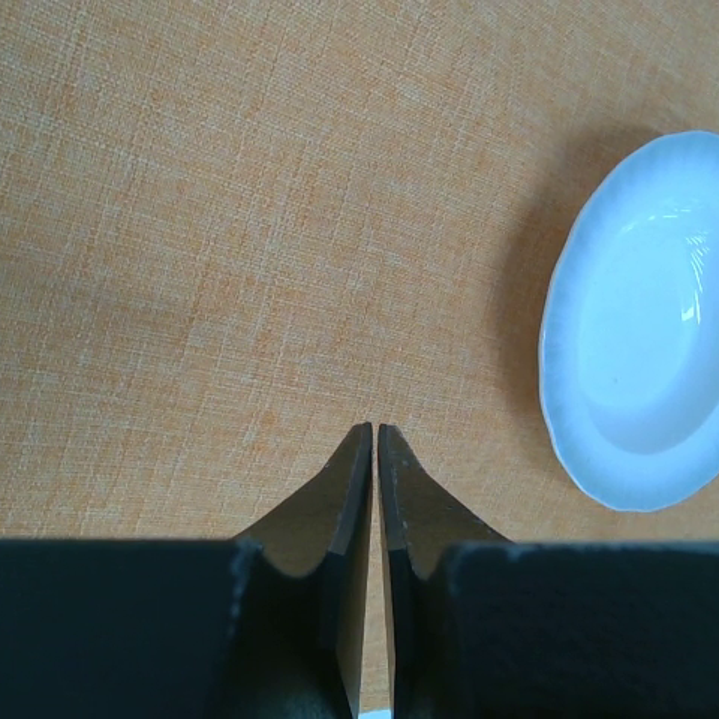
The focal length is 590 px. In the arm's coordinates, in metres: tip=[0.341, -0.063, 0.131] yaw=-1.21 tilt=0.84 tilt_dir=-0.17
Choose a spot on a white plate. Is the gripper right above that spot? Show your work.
White plate: pixel (670, 303)
Going straight down, the gripper lands at: (252, 371)
Gap right in the image ≈ 0.250 m
Gap up in the image ≈ 0.020 m
Image right, in the arm's axes = (cos(yaw), sin(yaw)) = (cos(-1.21), sin(-1.21)) = (0.353, -0.936)
Image up, in the arm's axes = (-sin(yaw), cos(yaw)) = (0.936, 0.353)
Move = gap right × image right + gap up × image up = 0.250 × (0.353, -0.936) + 0.020 × (0.936, 0.353) = (0.107, -0.227) m
Goal = tip + move = (0.341, -0.063) + (0.107, -0.227) = (0.448, -0.290) m
Length of the move = √(0.107² + (-0.227)²) = 0.251 m
Lined up (within 0.02 m)? 0.251 ≥ 0.02, so no
